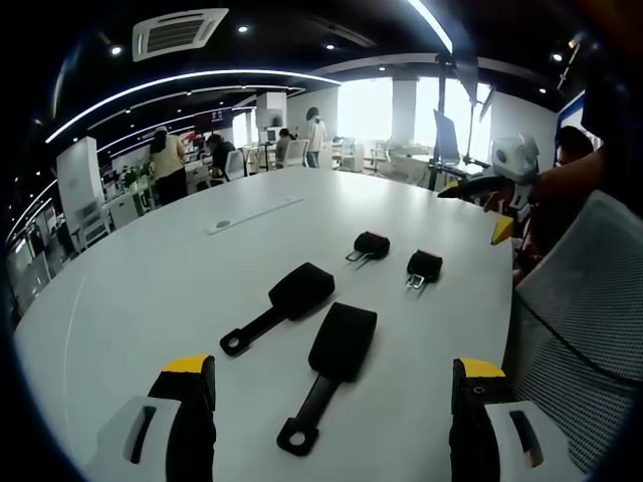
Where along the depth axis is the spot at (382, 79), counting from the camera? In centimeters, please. Maybe 330.5 cm.
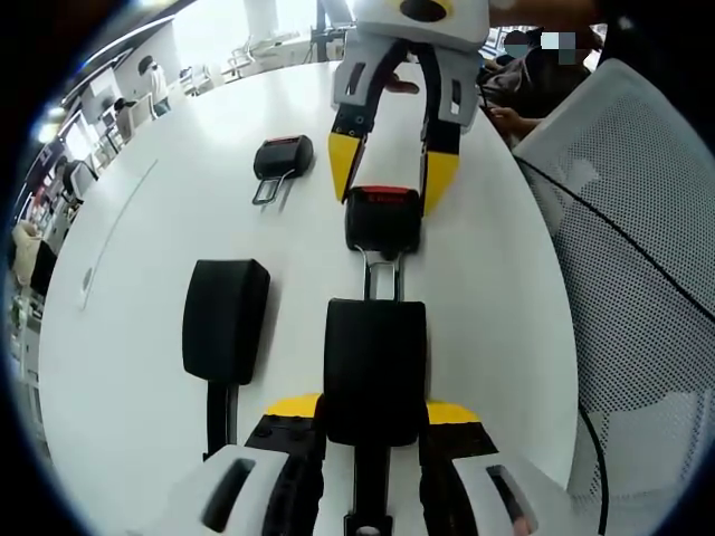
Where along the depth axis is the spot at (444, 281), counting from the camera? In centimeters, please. Maybe 15.7 cm.
